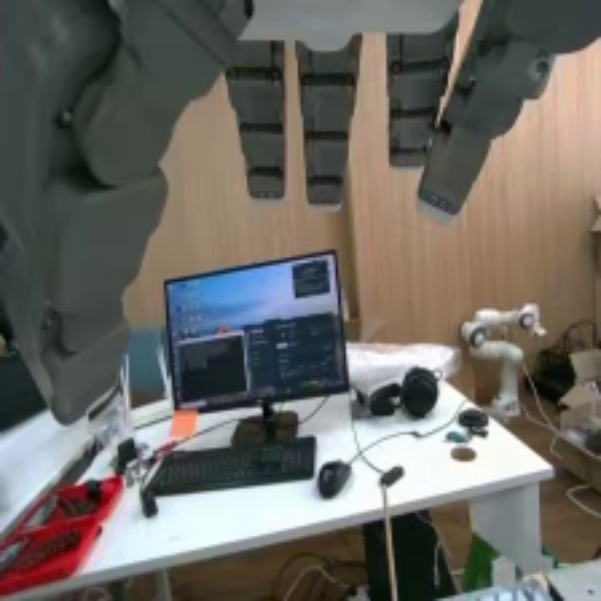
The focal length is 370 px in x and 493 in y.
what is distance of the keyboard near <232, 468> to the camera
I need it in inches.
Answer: Around 37.9in.
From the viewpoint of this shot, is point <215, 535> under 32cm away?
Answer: Nope.
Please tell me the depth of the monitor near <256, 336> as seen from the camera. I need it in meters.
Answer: Around 1.115m.
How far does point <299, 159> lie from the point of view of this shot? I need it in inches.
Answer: Around 110.7in.
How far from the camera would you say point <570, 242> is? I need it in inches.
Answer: Around 113.4in.
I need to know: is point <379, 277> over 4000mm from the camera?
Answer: Nope.
